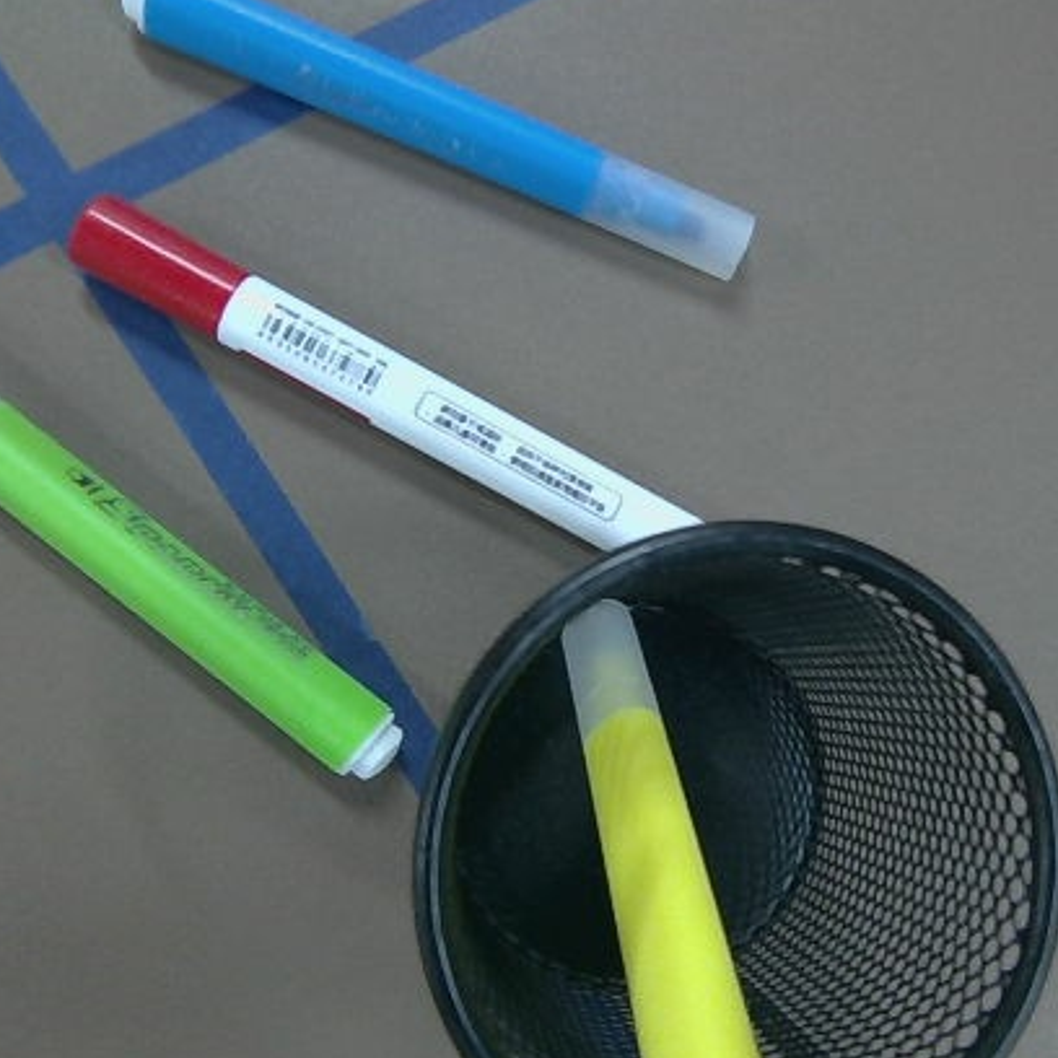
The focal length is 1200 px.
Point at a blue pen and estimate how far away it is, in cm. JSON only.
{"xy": [182, 9], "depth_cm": 23.4}
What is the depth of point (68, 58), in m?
0.240
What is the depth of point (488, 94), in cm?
25.9
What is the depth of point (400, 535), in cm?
24.7
